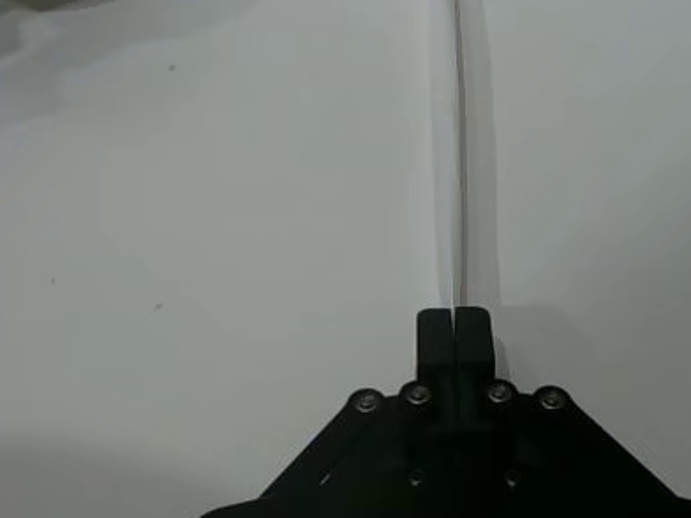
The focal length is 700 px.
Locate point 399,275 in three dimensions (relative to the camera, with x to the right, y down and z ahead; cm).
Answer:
(1.5, 0.5, 19.4)

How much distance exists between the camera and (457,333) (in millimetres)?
163

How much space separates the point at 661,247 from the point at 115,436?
156 mm

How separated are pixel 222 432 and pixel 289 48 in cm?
12.9

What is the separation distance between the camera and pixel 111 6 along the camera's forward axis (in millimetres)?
248

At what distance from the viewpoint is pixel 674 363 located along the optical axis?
177 mm

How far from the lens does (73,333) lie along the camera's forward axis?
0.19 meters

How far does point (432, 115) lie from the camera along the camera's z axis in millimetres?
218

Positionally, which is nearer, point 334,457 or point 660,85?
point 334,457

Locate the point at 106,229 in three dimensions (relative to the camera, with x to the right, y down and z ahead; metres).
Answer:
(-0.069, -0.009, 0.206)

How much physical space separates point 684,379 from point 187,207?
14.7cm

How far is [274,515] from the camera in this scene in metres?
0.12

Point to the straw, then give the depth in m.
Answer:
(453, 106), 0.216 m

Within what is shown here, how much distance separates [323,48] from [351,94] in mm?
22

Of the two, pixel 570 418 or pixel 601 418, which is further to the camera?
pixel 601 418

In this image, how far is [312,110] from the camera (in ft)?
0.73

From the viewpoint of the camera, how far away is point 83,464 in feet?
0.58
